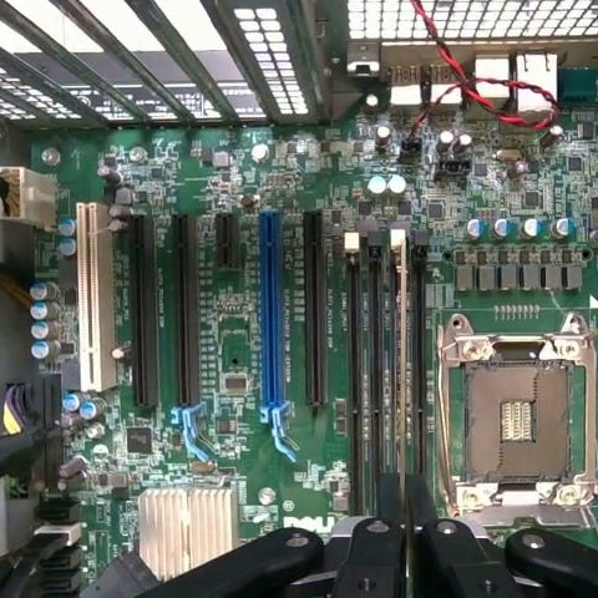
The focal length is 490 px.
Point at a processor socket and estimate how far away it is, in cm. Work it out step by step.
Position in the image: (516, 417)
Edge pixels: (517, 334), (517, 508)
Size in the image = 508 - 334 = 174 px
Physical size ≈ 8.4 cm
Distance = focal length · physical size / size in the image = 490 · 8.4 / 174 = 23.7 cm
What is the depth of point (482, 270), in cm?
23.0
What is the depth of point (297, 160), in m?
0.237
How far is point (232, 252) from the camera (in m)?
0.228
